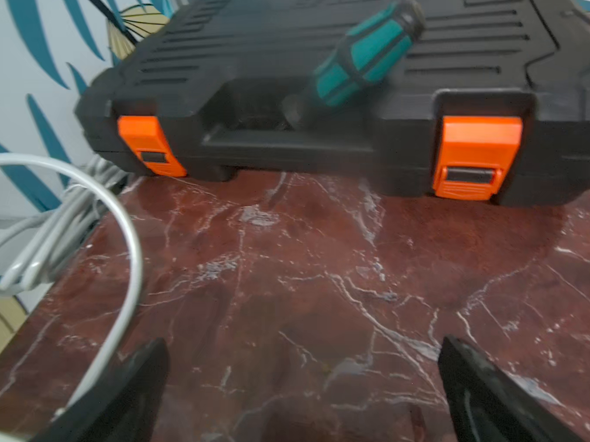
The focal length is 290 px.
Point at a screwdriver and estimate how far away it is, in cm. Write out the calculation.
Pixel: (365, 56)
Opposite edges: (336, 46), (376, 84)
Span in pixels = √((376 − 336)² + (84 − 46)²) = 55 px
Physical span ≈ 2.9 cm
Depth = focal length × physical span ÷ span in pixels = 290 × 2.9 ÷ 55 = 15.3 cm
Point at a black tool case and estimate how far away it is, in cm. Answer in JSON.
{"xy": [270, 16], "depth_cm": 26.7}
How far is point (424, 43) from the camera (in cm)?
18.6
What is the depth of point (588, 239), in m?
0.168
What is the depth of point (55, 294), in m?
0.209
